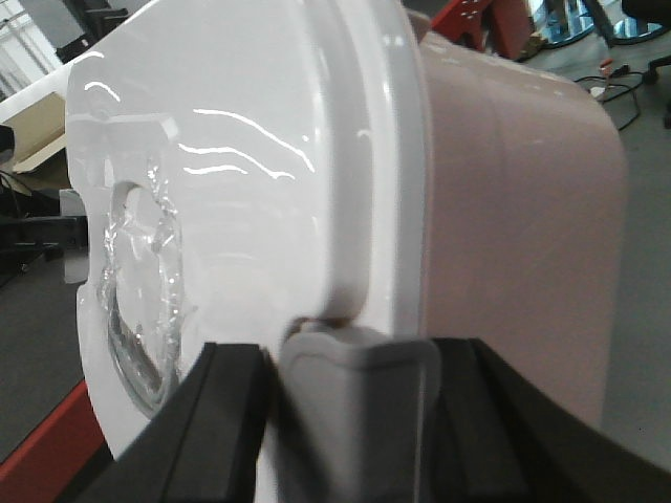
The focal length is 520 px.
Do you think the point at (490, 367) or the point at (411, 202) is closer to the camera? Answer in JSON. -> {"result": "point at (490, 367)"}
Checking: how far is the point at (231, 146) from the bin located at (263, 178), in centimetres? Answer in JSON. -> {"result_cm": 1.4}
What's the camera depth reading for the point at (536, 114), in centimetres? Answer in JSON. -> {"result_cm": 17.7}
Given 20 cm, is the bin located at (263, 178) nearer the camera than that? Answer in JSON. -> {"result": true}
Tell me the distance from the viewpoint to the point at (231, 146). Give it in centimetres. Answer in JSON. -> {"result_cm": 11.8}
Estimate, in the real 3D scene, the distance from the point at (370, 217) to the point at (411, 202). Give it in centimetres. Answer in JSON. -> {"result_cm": 1.0}
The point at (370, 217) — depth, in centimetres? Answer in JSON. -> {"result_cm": 11.8}
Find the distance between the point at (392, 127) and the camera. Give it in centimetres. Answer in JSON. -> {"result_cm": 11.6}
